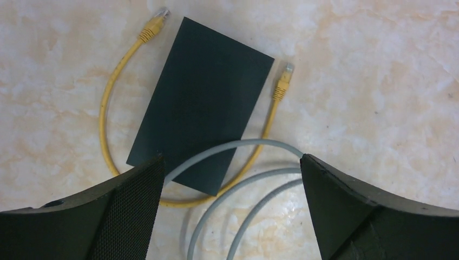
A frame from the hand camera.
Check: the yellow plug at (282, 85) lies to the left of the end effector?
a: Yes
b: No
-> b
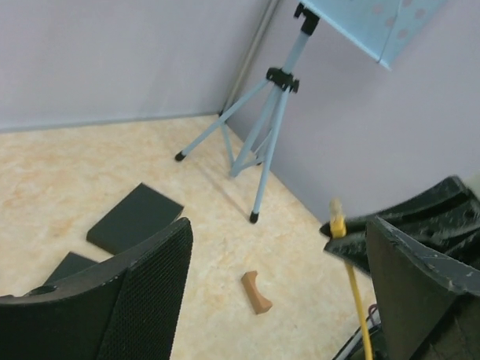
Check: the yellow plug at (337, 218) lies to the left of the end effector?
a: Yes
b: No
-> b
